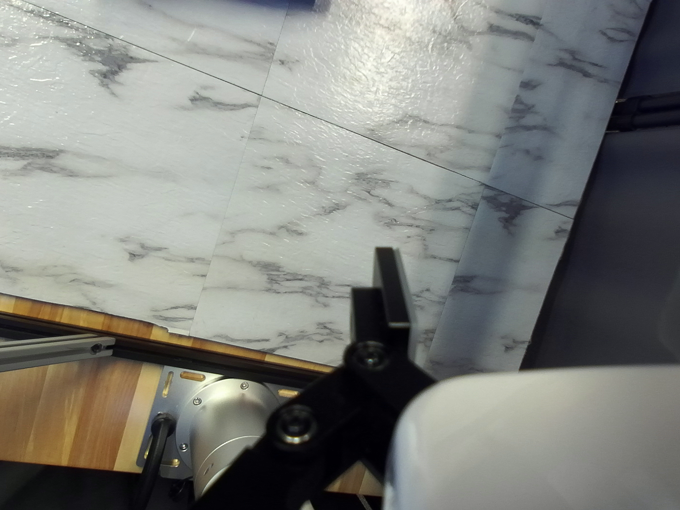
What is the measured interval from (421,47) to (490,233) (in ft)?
0.824

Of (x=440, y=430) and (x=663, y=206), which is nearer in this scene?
(x=440, y=430)

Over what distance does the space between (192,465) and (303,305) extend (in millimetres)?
221

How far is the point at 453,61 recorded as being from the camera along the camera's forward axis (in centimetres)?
60.6

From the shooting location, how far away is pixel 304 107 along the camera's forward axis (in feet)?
1.823

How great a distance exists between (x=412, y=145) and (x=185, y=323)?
0.339 metres

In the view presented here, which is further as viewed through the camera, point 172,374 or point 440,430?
point 172,374

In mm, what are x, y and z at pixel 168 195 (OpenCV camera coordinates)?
(-182, -63, 523)

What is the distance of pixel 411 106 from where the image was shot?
598mm

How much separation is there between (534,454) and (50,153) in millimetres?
531

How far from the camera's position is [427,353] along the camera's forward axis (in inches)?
26.16

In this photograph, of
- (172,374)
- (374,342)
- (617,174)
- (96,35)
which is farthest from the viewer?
(617,174)

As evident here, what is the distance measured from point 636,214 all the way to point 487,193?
7.62 inches

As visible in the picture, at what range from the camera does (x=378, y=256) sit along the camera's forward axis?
0.446ft

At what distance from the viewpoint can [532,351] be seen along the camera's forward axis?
2.385 ft

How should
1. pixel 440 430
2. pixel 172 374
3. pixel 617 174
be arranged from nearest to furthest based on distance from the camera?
pixel 440 430 → pixel 172 374 → pixel 617 174

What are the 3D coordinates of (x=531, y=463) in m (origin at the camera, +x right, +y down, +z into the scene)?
(0.025, 0.028, 0.067)

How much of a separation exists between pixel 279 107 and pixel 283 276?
0.622ft

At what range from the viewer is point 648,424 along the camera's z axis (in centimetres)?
7.2

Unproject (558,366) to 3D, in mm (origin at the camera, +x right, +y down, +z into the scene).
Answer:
(310, 159, 715)

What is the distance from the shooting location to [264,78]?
536 mm

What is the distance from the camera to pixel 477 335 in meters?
0.686
